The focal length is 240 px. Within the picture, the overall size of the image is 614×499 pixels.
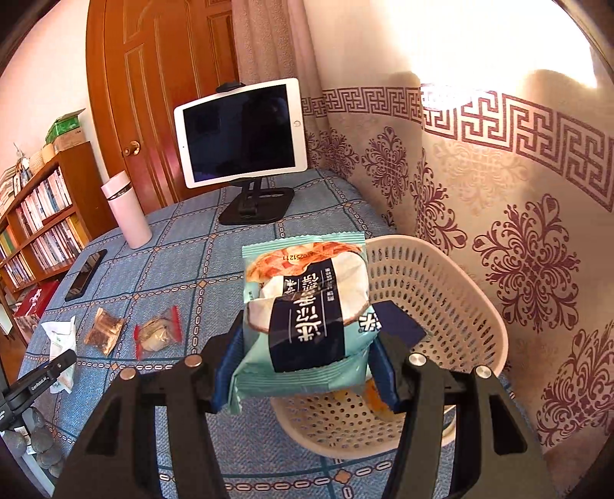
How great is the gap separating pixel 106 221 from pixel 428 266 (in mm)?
1283

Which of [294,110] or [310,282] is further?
[294,110]

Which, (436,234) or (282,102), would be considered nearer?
(436,234)

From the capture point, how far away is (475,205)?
0.171 m

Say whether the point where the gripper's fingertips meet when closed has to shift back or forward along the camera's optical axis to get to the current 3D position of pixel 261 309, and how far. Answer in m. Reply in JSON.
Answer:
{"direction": "back", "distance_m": 0.036}

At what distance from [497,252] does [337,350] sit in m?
0.211

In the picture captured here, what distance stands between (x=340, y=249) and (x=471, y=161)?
5.84 inches

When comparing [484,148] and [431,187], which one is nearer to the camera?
[484,148]

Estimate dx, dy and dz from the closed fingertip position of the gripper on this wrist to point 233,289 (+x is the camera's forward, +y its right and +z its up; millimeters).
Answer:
(167, -96, -10)

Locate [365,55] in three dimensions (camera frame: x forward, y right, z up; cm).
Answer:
(27.2, 9.6, 31.9)

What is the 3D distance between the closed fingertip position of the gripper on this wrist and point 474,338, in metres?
0.136

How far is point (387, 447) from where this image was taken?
83mm

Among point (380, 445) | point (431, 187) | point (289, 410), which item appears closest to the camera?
point (380, 445)

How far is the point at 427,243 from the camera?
0.198m

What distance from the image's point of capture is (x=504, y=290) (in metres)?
0.186

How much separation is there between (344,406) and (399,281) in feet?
0.437

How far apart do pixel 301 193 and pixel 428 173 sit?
32.6 centimetres

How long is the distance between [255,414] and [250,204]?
36.3 centimetres

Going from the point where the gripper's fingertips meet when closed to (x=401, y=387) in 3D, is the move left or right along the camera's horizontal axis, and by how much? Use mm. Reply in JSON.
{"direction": "right", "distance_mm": 30}

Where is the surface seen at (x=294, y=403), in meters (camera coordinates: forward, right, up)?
(0.129, -0.007, -0.097)

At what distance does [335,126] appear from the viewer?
0.425 metres

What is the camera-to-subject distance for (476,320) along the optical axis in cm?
14.4

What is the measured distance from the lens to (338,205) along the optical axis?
16.89 inches

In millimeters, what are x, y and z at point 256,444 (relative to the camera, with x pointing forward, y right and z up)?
(143, -41, -157)

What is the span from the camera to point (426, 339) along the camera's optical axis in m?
0.191

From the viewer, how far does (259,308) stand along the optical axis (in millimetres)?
95

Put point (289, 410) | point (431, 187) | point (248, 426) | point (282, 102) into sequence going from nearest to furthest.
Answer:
point (289, 410) → point (248, 426) → point (431, 187) → point (282, 102)
